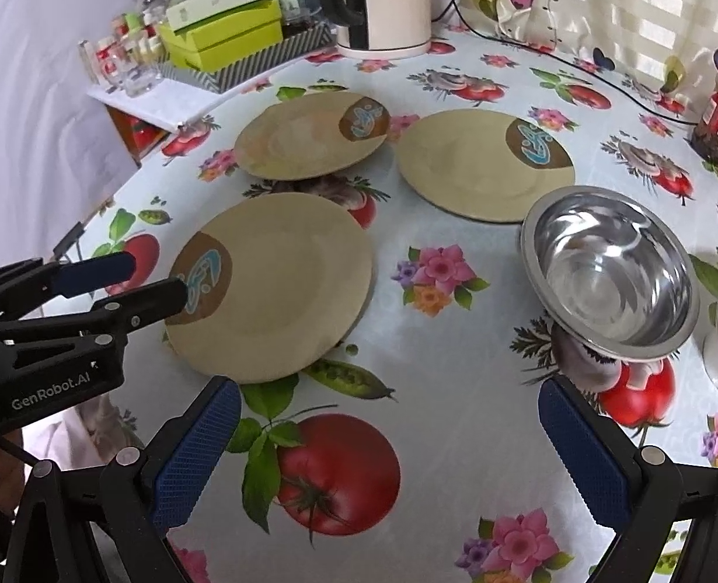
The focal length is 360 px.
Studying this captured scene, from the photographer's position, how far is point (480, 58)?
419mm

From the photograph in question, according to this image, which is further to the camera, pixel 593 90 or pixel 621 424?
pixel 593 90

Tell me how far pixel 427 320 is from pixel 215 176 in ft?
0.807

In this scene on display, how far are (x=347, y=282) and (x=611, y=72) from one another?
561 millimetres

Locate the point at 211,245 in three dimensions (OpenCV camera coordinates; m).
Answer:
(-0.112, -0.033, 0.254)

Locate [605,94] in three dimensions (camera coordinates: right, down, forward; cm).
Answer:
(33.7, -27.3, 35.5)

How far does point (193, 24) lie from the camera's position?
0.372 m

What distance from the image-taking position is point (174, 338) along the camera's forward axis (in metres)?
0.212

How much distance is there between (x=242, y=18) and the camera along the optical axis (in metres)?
0.397

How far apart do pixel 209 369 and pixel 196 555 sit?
0.378 feet

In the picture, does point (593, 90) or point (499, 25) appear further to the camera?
point (499, 25)

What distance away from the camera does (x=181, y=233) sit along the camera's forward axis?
28.0cm

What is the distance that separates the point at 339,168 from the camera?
269 millimetres

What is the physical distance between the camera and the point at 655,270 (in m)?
0.177

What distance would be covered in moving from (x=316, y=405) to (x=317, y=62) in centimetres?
46.9

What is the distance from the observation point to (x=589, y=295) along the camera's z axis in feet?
0.667

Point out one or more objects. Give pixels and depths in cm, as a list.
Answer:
- steel bowl [610,275]: 20.7 cm
- table [447,345]: 20.1 cm
- back plate [313,135]: 31.8 cm

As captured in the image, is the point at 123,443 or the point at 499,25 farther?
the point at 499,25
